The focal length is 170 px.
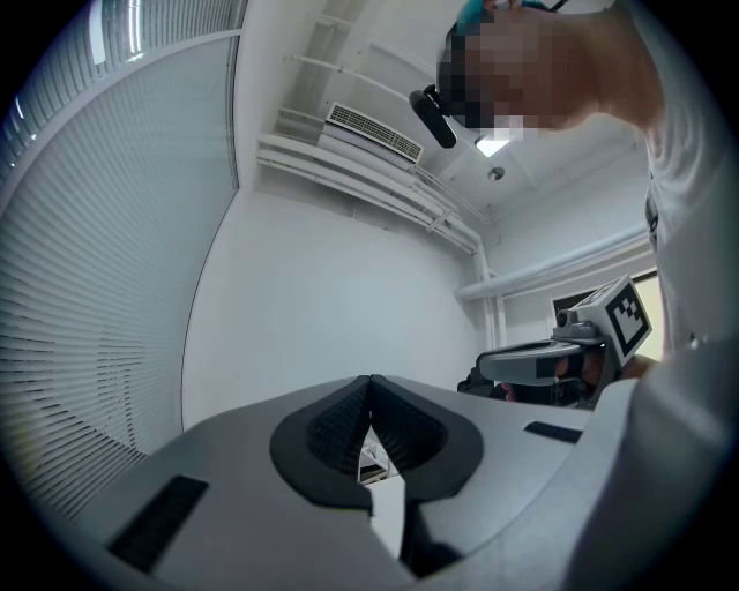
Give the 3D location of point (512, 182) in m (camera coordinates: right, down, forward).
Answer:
(1.834, -1.415, 1.633)

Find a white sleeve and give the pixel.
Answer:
(693, 230)

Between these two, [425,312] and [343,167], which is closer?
[343,167]

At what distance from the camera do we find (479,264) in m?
2.02

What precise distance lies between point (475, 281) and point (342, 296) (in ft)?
6.72

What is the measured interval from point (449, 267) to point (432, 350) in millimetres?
1230

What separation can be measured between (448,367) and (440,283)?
3.431 ft

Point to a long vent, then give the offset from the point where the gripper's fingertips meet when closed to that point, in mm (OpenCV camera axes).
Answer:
(373, 132), offset (29, -1312, 963)

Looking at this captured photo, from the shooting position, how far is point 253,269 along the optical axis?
118.9 cm

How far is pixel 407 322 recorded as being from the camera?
1728 millimetres

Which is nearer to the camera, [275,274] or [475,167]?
[275,274]

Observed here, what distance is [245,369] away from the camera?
3.244 ft

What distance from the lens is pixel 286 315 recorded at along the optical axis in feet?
4.03

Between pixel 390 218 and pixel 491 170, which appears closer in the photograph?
pixel 491 170

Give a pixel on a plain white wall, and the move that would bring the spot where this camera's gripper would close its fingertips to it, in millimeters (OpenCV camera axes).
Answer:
(323, 289), offset (-382, -87, 1312)

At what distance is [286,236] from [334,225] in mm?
475

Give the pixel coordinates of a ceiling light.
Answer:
(493, 146)

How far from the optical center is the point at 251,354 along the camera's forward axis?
103.7 centimetres

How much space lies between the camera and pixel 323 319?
1354 millimetres

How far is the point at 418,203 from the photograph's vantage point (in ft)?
5.41

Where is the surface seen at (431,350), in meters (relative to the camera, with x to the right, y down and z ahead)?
(0.679, 0.624, 1.786)
